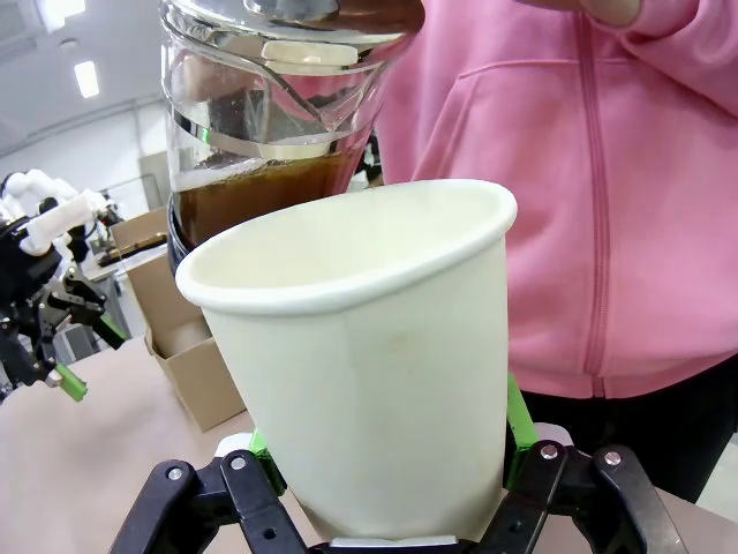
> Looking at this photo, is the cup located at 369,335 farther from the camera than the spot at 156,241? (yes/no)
No
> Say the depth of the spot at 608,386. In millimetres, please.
289
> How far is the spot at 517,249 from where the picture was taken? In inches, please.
11.4
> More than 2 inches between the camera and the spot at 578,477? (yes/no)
Yes
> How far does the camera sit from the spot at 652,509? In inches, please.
2.7
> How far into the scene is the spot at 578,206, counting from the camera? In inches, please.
9.8
